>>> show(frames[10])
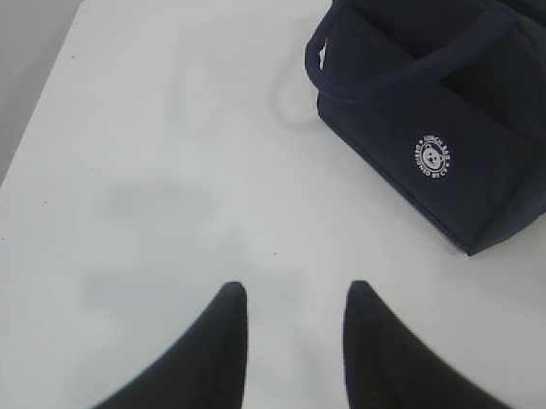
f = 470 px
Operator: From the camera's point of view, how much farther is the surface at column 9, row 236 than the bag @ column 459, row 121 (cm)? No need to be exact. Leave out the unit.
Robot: 10
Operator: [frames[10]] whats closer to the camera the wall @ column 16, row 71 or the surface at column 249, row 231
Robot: surface at column 249, row 231
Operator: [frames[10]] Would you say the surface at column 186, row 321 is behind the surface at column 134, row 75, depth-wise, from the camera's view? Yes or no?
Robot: no
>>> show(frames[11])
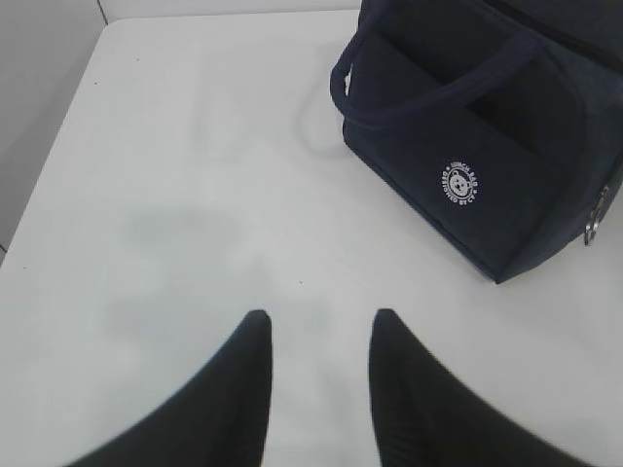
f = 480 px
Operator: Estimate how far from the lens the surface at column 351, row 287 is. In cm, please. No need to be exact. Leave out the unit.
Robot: 40
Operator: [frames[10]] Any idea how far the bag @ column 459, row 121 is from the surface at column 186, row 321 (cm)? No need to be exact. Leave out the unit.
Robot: 25
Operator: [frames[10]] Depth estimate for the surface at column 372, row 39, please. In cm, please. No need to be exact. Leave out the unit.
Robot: 37
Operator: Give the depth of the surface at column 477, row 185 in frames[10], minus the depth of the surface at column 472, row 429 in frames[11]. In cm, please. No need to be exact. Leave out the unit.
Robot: 27
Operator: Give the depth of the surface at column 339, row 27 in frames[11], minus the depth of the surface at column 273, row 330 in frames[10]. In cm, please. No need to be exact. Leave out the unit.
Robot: 27
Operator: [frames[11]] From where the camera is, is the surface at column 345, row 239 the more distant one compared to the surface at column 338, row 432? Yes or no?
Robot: yes
